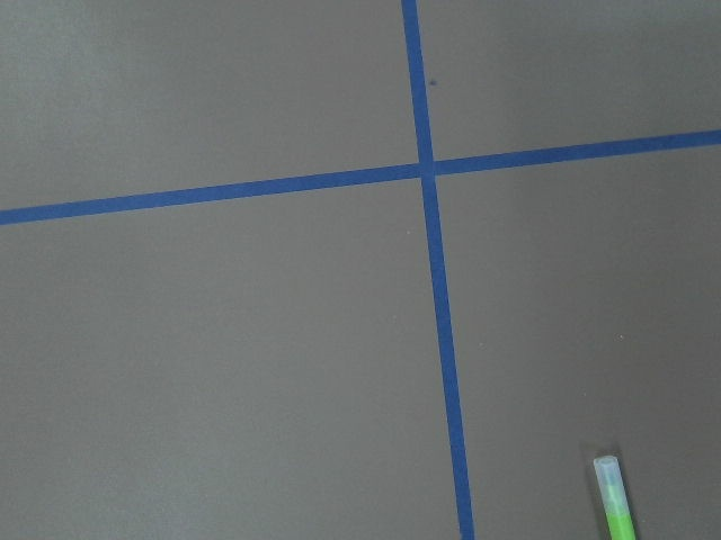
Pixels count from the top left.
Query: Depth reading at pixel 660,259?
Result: 36.3cm
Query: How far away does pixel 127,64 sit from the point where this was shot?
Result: 36.9cm
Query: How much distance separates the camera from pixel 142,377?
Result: 37.3cm
